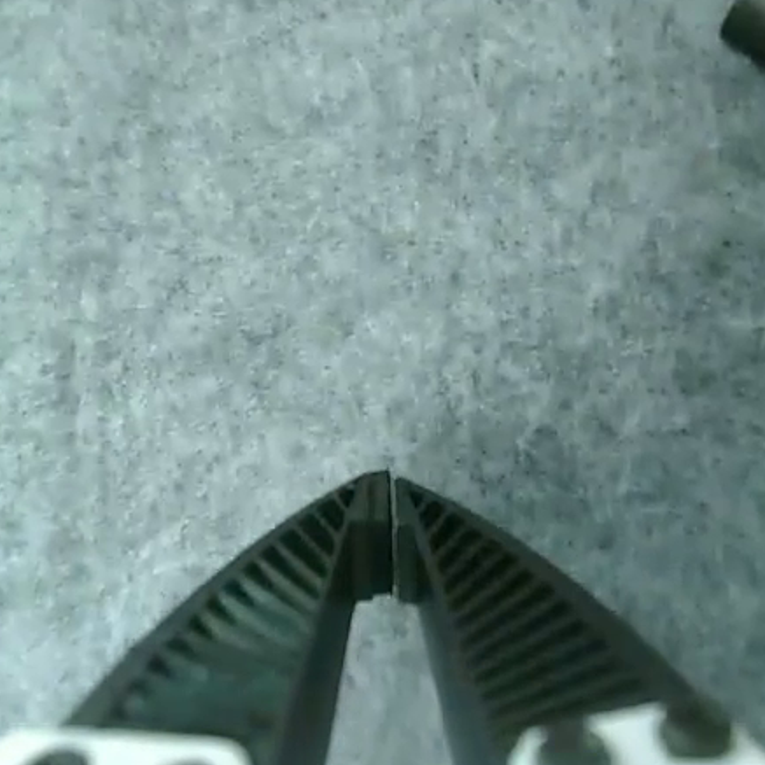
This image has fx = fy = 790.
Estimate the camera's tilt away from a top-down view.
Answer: 16°
